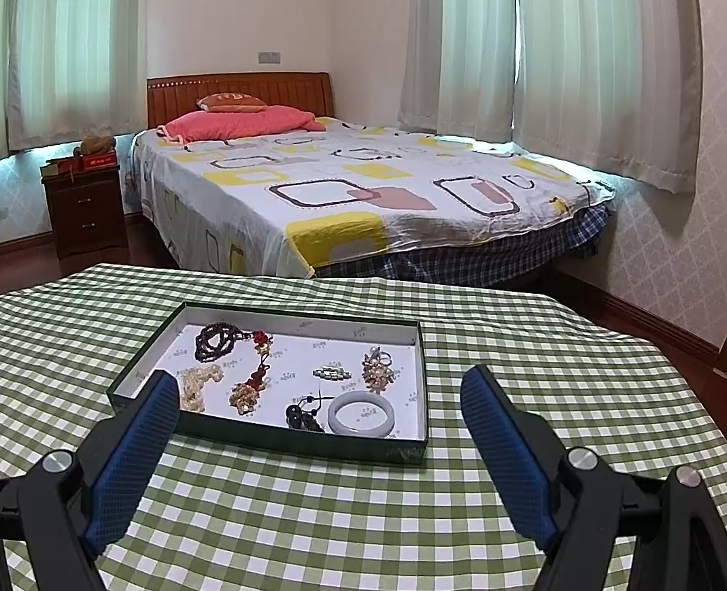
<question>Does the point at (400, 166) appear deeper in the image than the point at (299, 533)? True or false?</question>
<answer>true</answer>
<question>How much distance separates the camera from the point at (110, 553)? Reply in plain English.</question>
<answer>The camera's distance to the point at (110, 553) comes out to 24.6 cm.</answer>
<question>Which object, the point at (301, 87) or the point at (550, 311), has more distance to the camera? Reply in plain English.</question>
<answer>Comparing the point at (550, 311) and the point at (301, 87), the more distant object is the point at (301, 87).</answer>
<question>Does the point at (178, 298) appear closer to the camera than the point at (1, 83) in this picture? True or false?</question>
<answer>true</answer>
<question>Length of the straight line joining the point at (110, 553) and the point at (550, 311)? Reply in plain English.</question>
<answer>From the point at (110, 553) to the point at (550, 311) it is 71.8 cm.</answer>
